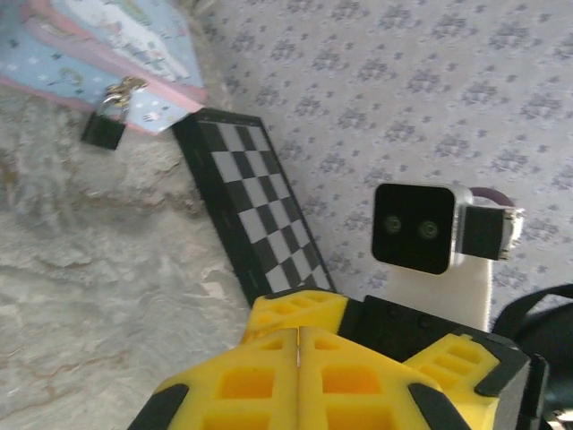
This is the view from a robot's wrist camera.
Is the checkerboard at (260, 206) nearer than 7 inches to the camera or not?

No

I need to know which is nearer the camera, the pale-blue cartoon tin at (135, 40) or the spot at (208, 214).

The pale-blue cartoon tin at (135, 40) is nearer.

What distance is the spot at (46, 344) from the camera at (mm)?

Its depth is about 231 millimetres.

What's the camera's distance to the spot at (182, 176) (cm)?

Looks like 41.8 centimetres.

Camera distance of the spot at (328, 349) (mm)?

76 millimetres.

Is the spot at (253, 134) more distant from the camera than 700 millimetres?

No

